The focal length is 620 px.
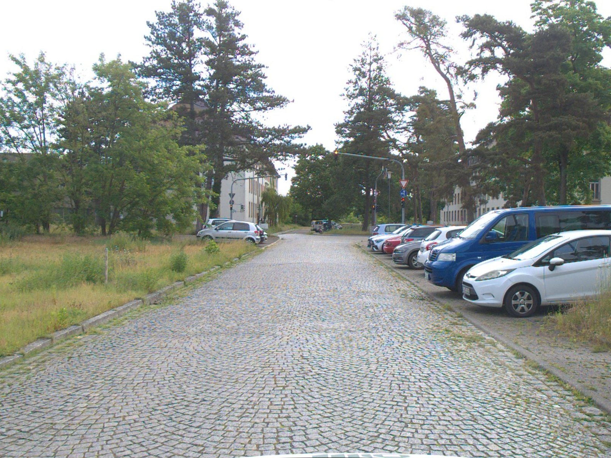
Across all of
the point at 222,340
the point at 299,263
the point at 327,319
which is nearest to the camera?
the point at 222,340

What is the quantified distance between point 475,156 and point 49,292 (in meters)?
30.2

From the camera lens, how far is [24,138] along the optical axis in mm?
37391

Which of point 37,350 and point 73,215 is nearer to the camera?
point 37,350

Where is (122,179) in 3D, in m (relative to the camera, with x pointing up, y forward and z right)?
(2.51, 33.41, -9.79)

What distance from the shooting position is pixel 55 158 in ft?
106

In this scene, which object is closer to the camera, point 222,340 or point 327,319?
point 222,340

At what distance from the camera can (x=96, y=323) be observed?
379 inches

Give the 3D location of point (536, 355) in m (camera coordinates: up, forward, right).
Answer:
(-1.50, 7.55, 2.86)

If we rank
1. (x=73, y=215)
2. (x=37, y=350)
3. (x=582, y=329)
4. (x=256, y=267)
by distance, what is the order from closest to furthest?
(x=37, y=350), (x=582, y=329), (x=256, y=267), (x=73, y=215)

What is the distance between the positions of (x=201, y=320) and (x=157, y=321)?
2.47 feet

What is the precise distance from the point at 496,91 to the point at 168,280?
27244 millimetres

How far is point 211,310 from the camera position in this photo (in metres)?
11.2

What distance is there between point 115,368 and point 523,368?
4.64 m

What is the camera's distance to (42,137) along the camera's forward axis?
35.3m

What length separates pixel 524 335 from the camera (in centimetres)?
903

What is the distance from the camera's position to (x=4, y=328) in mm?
8160

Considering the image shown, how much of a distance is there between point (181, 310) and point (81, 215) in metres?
24.5

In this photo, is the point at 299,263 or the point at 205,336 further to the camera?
the point at 299,263

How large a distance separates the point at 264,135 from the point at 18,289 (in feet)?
155

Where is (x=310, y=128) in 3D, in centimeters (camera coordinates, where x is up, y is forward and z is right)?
(905, 5824, 50)

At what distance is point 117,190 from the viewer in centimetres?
3530

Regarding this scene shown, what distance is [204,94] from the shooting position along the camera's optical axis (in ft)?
175
